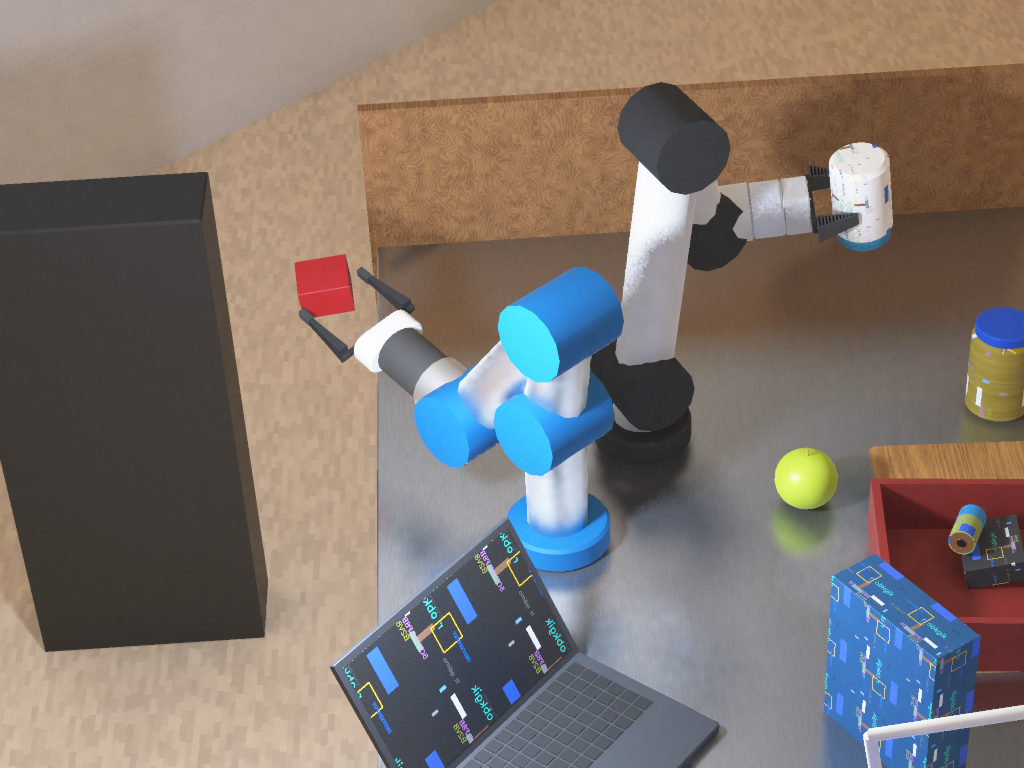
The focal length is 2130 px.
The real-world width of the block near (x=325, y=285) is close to 7 cm.
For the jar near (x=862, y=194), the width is 8 cm.
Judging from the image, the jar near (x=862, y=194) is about 14 cm long.
